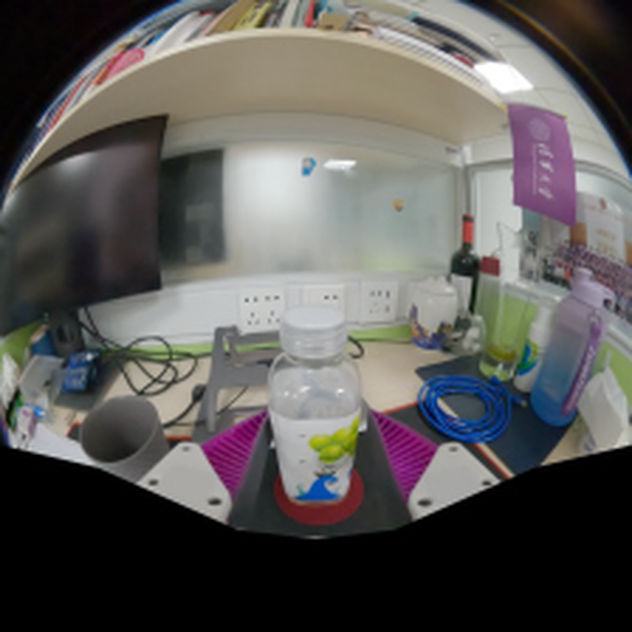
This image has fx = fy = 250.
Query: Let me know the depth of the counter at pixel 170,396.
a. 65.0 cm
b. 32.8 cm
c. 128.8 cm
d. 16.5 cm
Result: b
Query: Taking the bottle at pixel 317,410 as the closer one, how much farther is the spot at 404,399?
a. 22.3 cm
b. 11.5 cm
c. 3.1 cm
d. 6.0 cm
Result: a
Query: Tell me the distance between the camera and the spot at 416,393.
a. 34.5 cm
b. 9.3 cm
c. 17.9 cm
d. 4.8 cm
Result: a
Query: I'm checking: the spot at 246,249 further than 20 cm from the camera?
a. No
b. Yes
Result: b
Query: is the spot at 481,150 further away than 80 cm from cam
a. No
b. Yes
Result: a
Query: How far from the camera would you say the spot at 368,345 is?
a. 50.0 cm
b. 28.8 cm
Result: a
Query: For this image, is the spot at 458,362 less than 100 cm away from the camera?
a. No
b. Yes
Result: b
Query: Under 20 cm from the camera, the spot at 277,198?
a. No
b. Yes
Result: a
